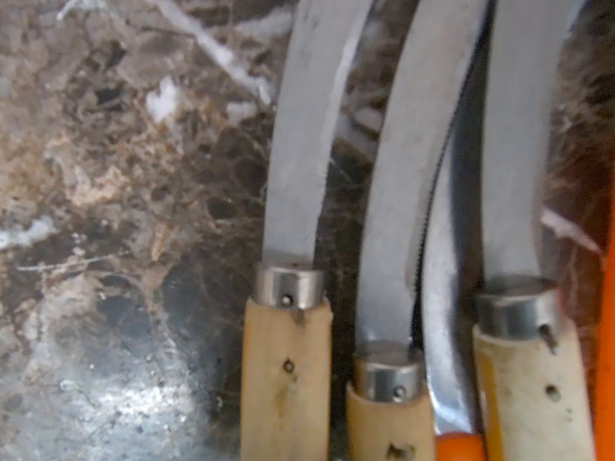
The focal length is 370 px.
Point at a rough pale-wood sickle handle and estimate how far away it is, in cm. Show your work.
Pixel: (285, 335)
Edges: (240, 455), (327, 457)
Size in the image = √((327 − 240)² + (457 − 455)²) = 87 px
True size ≈ 2.0 cm
Depth = focal length × true size ÷ size in the image = 370 × 2.0 ÷ 87 = 8.5 cm
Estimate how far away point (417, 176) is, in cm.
8.1
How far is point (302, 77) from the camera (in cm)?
7.9
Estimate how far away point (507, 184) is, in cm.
8.0
